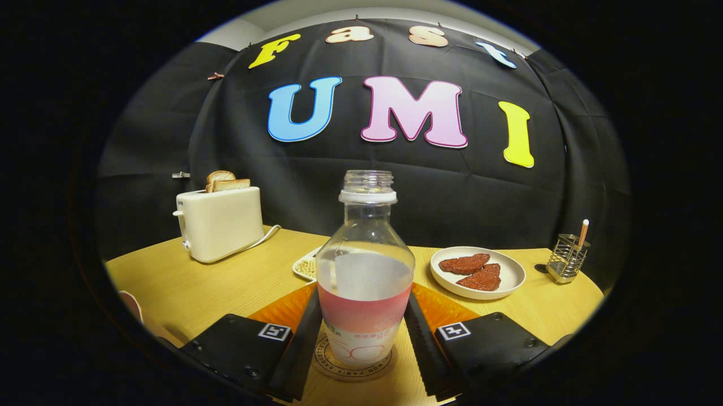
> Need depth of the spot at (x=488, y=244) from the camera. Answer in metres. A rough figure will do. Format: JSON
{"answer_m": 0.53}
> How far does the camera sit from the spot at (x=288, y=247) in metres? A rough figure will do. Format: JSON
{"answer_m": 0.39}
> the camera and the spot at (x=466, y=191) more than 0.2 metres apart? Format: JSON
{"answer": true}
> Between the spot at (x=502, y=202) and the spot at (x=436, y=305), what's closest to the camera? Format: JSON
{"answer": "spot at (x=436, y=305)"}
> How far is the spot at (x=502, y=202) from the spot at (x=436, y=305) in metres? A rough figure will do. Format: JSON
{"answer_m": 0.57}
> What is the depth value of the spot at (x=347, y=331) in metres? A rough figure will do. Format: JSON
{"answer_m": 0.10}
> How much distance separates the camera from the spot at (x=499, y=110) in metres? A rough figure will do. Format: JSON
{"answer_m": 0.43}
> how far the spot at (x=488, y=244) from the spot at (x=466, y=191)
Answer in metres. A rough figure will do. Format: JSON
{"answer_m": 0.23}
